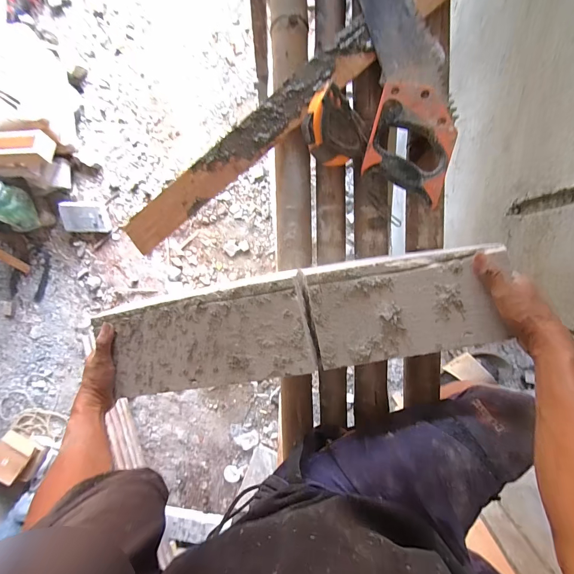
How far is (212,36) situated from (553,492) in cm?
272.7

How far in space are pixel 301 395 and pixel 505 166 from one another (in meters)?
0.779

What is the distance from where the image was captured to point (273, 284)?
16.71 inches

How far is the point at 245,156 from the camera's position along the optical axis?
0.480 meters

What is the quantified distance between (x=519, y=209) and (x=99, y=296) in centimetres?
257.6

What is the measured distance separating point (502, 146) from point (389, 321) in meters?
0.717

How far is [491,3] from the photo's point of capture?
2.859 feet

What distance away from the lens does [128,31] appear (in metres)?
2.177

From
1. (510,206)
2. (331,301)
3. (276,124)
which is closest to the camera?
(331,301)

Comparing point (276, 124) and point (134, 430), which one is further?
point (134, 430)

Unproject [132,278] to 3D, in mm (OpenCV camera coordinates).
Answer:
(-1145, -62, 2375)

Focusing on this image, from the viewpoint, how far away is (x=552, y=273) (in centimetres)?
65.3

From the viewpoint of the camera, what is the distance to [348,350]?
42.2 centimetres

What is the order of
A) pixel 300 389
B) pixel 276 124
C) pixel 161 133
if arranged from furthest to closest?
pixel 161 133
pixel 300 389
pixel 276 124

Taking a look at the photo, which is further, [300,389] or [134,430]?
[134,430]

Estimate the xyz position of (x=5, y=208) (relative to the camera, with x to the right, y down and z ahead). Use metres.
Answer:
(-1.805, -0.506, 2.050)

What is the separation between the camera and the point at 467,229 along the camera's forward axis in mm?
1002

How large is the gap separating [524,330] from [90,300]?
269.6cm

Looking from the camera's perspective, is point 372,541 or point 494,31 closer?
point 372,541

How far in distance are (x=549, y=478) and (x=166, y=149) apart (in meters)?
2.556

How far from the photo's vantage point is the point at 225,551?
0.247 m

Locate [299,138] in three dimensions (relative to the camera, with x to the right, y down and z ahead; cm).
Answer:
(1.9, -21.9, 47.3)

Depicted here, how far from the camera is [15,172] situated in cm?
206.8
